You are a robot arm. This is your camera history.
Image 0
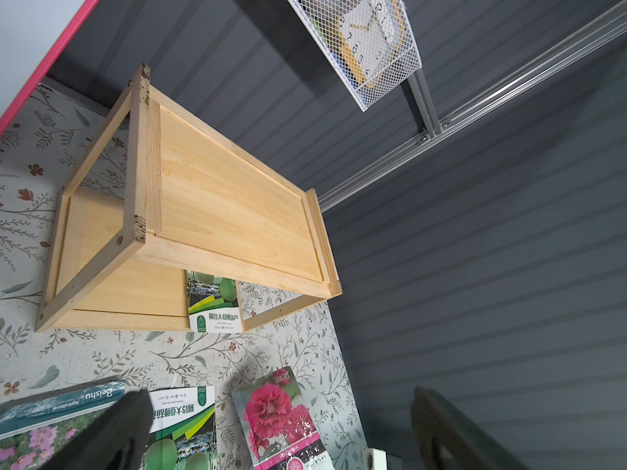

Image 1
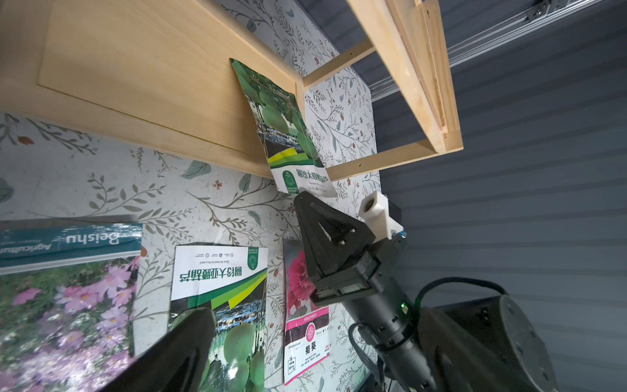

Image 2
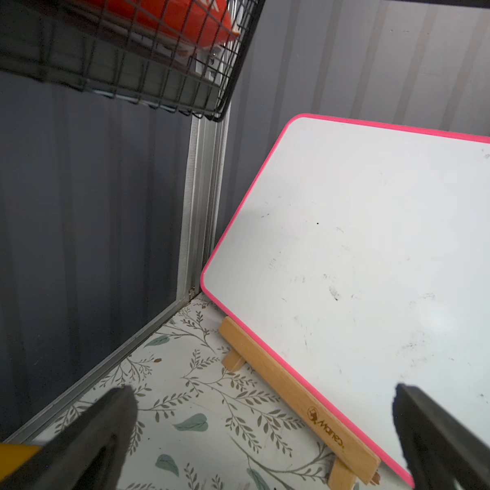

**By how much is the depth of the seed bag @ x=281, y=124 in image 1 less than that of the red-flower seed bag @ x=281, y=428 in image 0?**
15.8 cm

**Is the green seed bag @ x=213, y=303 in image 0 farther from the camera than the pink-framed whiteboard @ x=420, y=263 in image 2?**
Yes

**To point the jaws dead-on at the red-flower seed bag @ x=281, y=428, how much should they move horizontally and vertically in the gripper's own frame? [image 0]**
Right: 0.5 cm and down: 34.2 cm

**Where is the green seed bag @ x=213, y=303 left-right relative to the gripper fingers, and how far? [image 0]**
Left: 10.8 cm

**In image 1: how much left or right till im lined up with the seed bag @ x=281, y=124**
Left: 3.9 cm

